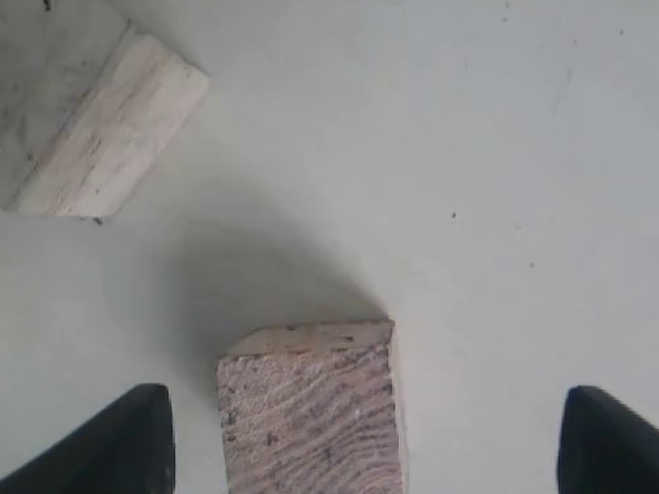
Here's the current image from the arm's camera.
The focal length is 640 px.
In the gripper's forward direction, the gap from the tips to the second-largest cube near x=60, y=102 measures 2.8 in.
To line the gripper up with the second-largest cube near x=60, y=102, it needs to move 3.1 in left.
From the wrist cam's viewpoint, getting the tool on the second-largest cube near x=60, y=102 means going up.
